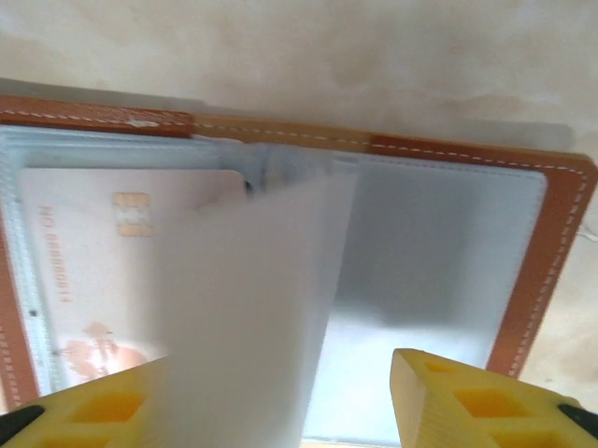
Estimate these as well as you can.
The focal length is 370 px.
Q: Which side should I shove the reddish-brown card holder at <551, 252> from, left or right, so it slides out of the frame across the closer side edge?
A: left
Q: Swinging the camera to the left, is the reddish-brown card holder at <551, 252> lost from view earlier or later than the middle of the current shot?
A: earlier
